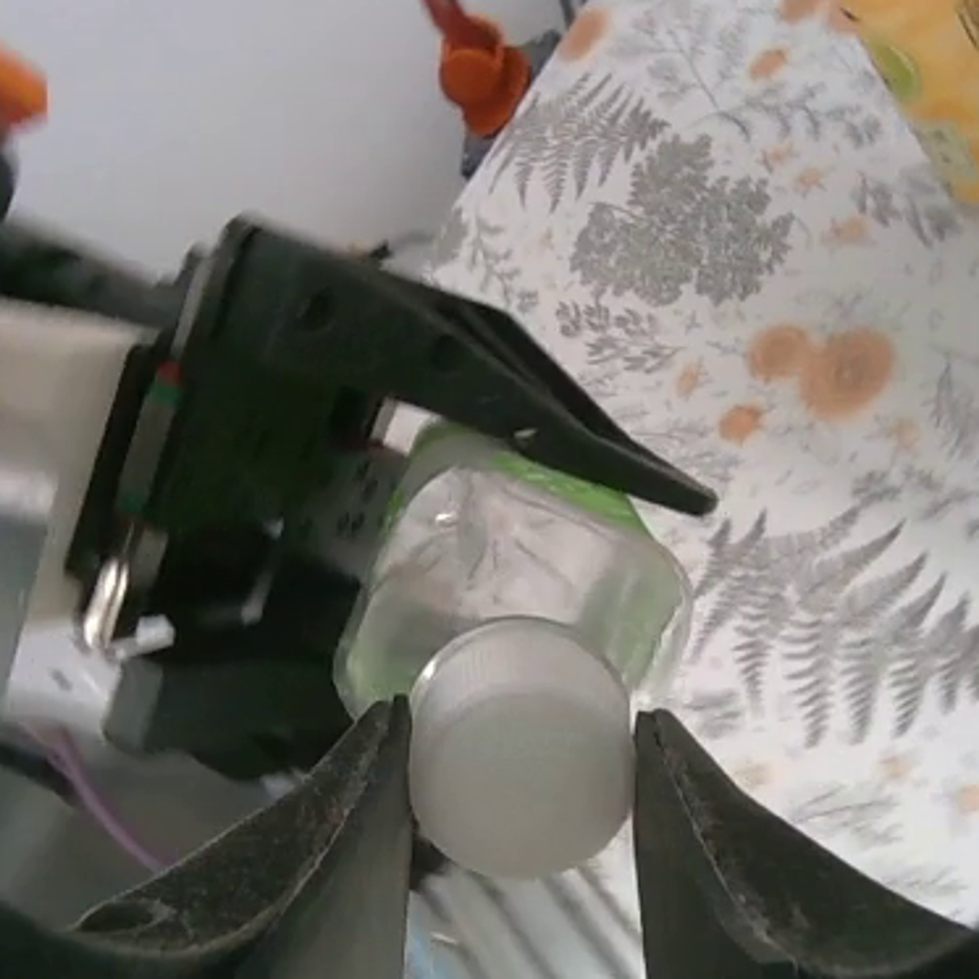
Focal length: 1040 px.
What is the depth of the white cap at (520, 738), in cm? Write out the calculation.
True span ≈ 3.6 cm
Edge pixels: (520, 618), (520, 877)
Span in pixels = 877 − 618 = 259 px
Distance = focal length × true span ÷ span in pixels = 1040 × 3.6 ÷ 259 = 14.5 cm
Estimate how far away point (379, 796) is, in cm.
10.9
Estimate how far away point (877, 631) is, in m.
0.43
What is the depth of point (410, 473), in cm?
21.4
